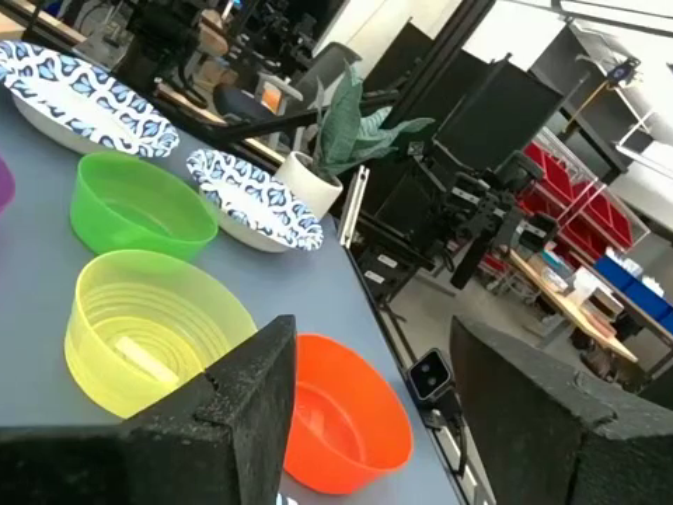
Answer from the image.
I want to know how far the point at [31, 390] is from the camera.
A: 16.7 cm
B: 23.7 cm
B
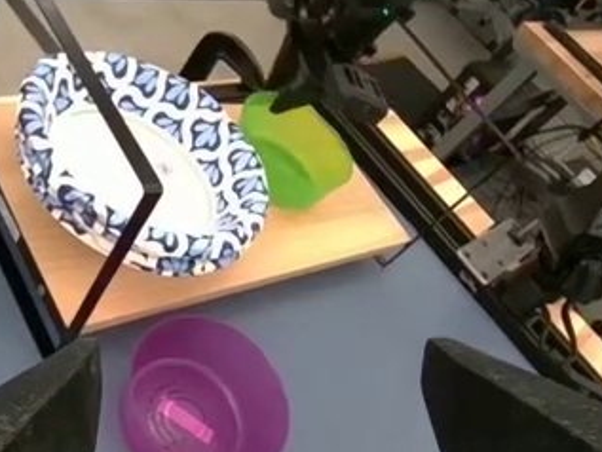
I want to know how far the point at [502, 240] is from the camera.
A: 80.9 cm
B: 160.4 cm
A
